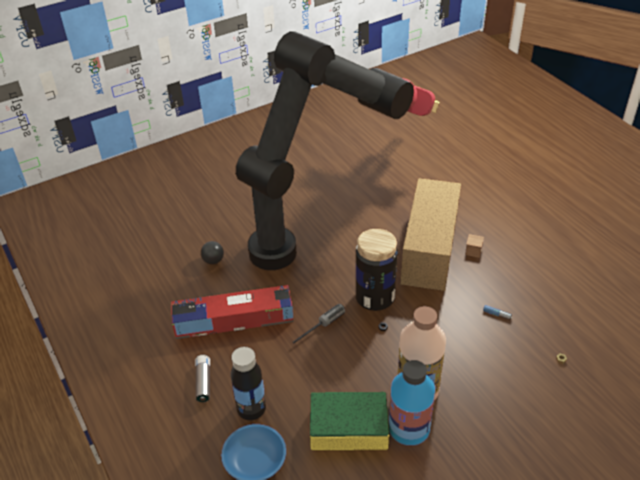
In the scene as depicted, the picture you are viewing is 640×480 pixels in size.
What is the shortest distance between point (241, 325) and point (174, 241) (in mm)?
245

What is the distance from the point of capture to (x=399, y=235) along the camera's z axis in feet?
4.368

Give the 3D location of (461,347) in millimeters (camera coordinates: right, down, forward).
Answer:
(215, 163, 1148)

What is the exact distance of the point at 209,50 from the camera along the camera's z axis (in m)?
1.490

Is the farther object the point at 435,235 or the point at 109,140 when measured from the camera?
the point at 109,140

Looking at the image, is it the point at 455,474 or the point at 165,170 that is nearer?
the point at 455,474

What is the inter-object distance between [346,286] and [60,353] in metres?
0.460

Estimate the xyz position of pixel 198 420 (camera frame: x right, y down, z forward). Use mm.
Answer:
(-171, 254, 1067)

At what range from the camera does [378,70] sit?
47.35 inches

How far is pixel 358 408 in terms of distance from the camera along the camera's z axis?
1.028m

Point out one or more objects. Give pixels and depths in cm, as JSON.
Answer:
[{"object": "cube", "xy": [474, 245], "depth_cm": 127.2}, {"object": "screwdriver", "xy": [326, 318], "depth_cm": 117.5}]

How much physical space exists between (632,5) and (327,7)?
3.590 ft

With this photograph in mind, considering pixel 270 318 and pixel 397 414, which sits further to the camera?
pixel 270 318

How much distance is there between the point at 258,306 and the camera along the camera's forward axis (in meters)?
1.169

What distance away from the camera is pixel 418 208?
4.129 ft

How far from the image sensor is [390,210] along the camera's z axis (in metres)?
1.380

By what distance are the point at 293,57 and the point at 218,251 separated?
0.355 meters

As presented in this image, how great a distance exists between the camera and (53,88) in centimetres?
136.7
